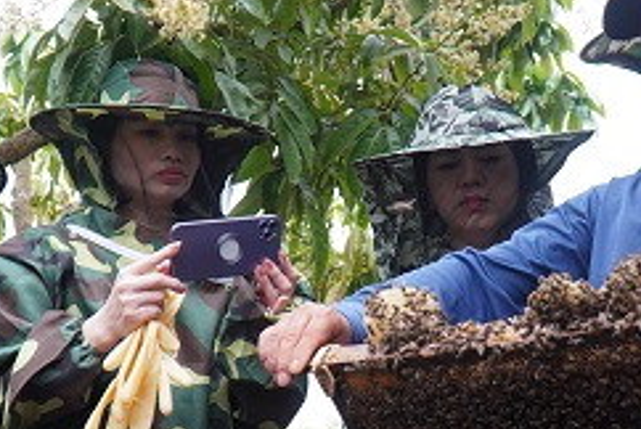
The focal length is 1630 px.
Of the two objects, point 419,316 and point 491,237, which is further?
point 491,237

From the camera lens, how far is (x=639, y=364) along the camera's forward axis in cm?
270

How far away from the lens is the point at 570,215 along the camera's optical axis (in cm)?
351

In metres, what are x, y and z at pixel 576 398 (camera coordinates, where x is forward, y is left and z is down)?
(2.82, -0.44, 0.32)

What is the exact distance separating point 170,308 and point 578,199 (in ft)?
3.62

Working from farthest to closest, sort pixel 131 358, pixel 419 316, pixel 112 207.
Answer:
pixel 112 207 > pixel 131 358 > pixel 419 316

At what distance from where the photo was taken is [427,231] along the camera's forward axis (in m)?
5.11

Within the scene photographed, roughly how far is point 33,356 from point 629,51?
168cm

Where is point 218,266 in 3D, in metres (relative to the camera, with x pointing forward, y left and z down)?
(3.73, 0.23, 0.12)

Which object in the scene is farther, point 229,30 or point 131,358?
point 229,30

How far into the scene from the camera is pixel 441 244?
5.09m

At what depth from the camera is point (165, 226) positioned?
15.3 feet

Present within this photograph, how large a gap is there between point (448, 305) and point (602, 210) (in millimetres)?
407

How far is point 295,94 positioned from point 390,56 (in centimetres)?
37

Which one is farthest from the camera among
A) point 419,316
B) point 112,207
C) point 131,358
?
point 112,207

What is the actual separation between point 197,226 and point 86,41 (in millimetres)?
1651

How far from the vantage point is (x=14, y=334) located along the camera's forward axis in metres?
4.21

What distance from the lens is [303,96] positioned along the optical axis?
5.45m

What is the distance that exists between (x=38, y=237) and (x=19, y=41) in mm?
3711

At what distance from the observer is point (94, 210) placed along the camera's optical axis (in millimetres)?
4662

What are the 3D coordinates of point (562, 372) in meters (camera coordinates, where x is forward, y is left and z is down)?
(2.78, -0.41, 0.27)

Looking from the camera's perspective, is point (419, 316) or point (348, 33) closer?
point (419, 316)

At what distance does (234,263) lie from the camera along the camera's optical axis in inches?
147
